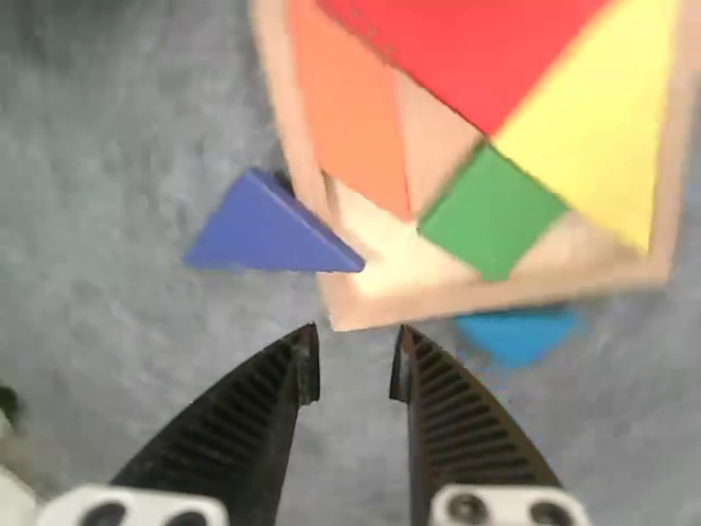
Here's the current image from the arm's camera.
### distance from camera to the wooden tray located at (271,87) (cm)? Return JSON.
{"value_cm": 15.0}

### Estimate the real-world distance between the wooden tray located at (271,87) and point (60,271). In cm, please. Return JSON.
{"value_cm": 10.8}

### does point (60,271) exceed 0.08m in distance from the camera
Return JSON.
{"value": true}

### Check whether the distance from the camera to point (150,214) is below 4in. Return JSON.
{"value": false}

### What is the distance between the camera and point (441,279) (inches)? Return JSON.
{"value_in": 7.4}

